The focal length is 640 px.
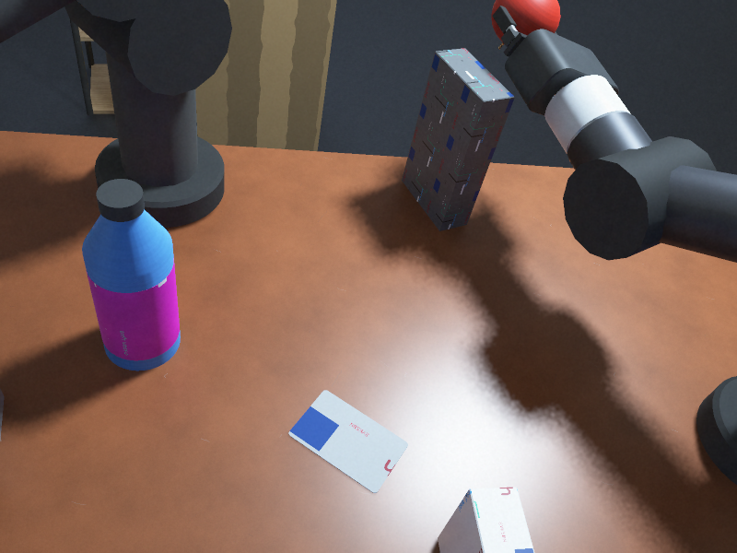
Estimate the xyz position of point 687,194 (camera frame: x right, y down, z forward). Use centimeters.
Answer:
(25.0, -6.4, 50.4)

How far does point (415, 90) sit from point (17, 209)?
7.121 ft

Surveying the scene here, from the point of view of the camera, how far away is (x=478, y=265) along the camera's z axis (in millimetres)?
694

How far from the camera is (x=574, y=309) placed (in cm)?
67.4

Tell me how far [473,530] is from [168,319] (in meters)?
0.282

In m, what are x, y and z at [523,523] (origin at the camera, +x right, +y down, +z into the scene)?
(0.099, 0.158, 0.413)

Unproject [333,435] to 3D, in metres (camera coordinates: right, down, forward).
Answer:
(-0.029, 0.131, 0.530)

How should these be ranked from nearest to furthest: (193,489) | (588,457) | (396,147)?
(193,489) < (588,457) < (396,147)

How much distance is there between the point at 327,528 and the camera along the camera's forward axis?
1.572ft

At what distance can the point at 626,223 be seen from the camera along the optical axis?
0.523 m

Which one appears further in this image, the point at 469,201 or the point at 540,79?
the point at 469,201

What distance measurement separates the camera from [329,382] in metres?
0.564

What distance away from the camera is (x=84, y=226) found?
640 mm

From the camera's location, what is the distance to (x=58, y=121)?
83.94 inches

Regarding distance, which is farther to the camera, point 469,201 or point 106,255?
point 469,201

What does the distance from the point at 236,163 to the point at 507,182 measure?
33.1 cm

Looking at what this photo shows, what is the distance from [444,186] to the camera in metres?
0.690

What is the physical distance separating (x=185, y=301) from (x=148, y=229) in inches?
5.95

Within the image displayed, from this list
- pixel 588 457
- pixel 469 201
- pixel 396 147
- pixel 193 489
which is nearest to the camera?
pixel 193 489

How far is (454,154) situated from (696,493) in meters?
0.380

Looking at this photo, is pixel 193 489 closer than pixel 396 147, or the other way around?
pixel 193 489

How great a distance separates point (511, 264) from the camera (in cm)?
70.5

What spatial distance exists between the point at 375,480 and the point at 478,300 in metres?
0.230
